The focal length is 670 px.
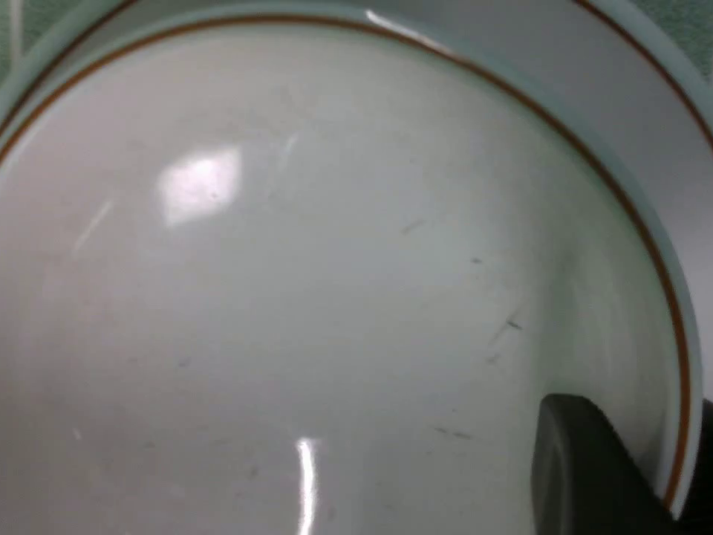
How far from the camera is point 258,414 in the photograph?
155 mm

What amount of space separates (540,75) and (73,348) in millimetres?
117

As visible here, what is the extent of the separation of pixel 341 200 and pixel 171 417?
6.4cm

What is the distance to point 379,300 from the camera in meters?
0.15

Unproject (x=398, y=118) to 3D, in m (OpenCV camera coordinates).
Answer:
(0.008, -0.029, 0.132)

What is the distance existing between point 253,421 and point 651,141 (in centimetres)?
10.6

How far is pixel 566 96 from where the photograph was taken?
0.14 m

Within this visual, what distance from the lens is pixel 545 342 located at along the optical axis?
0.14 metres

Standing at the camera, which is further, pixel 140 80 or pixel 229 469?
pixel 229 469

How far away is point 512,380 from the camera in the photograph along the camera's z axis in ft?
0.47

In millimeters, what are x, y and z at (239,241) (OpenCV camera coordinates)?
(-26, -6, 147)

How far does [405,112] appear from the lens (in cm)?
13.1

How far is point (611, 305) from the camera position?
0.13 metres

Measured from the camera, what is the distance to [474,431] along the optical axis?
14.9cm

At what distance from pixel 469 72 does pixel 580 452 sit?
0.241 ft

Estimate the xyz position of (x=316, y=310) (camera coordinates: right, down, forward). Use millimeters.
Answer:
(-9, 10, 149)

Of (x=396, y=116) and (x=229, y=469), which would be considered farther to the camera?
(x=229, y=469)

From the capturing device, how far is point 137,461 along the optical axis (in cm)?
15.5

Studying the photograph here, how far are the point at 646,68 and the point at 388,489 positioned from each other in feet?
0.35

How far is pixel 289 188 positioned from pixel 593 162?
62mm
